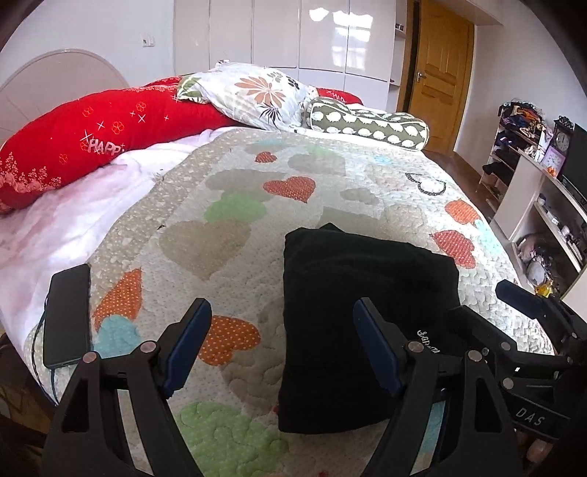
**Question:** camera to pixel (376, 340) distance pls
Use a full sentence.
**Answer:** From where the picture was taken, pixel (376, 340) is about 8.3 cm away.

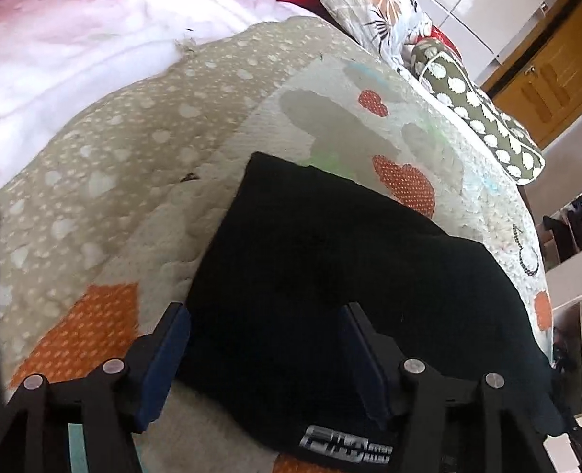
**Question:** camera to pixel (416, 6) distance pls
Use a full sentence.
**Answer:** From where the picture was taken, pixel (416, 6) is about 55.4 cm away.

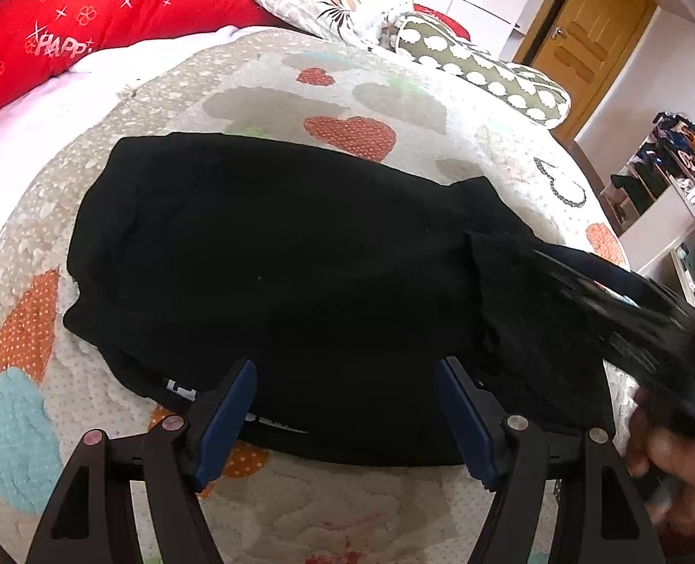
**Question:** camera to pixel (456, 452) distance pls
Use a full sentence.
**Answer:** From where the picture was taken, pixel (456, 452) is about 13.5 cm away.

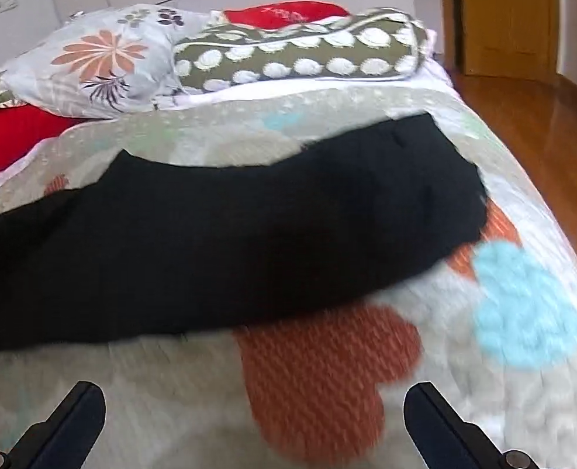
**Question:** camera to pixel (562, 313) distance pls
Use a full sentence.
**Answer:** From where the picture was taken, pixel (562, 313) is about 16.7 cm away.

